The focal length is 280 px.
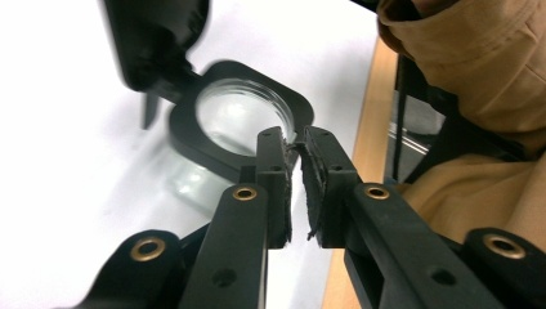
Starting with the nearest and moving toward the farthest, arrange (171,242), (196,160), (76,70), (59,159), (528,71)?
(171,242)
(196,160)
(59,159)
(76,70)
(528,71)

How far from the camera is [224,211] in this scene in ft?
0.22

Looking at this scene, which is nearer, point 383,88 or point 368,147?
point 368,147

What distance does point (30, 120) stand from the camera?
205mm

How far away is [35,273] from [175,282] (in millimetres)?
166

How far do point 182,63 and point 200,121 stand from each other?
40 millimetres

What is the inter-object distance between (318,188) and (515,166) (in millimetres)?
318

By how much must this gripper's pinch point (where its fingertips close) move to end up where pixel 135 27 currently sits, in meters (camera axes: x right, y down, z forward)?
(-0.071, -0.063, 0.010)

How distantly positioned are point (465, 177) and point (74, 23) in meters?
0.43

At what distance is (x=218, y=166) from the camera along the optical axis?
14.2cm

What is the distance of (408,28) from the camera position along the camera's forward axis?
0.24 m

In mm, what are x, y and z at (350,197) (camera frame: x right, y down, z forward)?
(20, 11, 72)

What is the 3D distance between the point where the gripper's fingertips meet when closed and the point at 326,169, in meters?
0.03

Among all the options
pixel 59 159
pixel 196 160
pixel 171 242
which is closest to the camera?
pixel 171 242

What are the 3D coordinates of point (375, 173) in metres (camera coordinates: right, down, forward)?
(0.108, 0.020, 0.291)

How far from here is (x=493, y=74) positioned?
0.26 meters

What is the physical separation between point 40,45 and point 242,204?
281mm

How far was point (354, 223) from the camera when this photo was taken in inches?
2.77

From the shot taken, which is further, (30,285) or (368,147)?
(368,147)

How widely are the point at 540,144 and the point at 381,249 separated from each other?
0.38 meters

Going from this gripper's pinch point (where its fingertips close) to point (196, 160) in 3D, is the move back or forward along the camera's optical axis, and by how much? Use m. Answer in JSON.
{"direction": "forward", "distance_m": 0.033}

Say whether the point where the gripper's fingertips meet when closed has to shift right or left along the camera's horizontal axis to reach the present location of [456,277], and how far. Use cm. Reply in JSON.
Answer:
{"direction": "right", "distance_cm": 2.0}

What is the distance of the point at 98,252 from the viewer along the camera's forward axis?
0.574 feet

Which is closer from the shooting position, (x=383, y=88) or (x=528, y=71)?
(x=528, y=71)

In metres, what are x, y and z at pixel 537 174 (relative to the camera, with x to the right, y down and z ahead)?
(0.221, 0.017, 0.230)

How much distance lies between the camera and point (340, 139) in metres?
0.29

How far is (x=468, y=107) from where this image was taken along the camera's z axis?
30.7 cm
